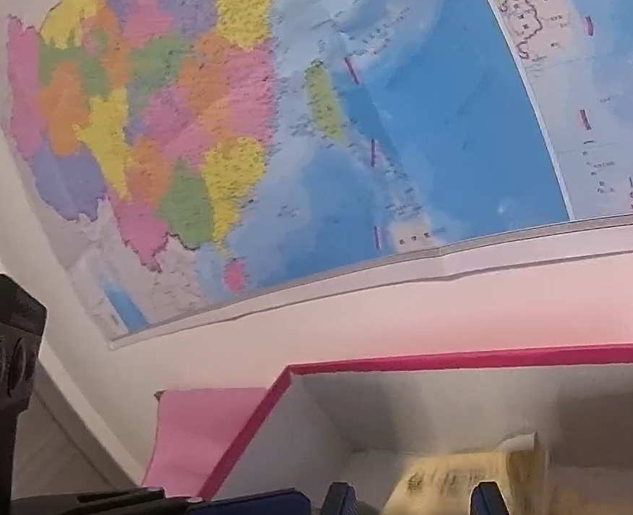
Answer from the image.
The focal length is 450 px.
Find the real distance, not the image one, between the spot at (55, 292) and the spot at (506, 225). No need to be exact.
That's roughly 940 millimetres.
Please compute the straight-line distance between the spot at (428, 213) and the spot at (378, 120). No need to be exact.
58 millimetres or so.
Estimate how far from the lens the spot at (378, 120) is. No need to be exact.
231 millimetres from the camera.
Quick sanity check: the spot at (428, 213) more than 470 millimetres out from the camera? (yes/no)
No
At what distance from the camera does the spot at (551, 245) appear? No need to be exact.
Around 200 millimetres.
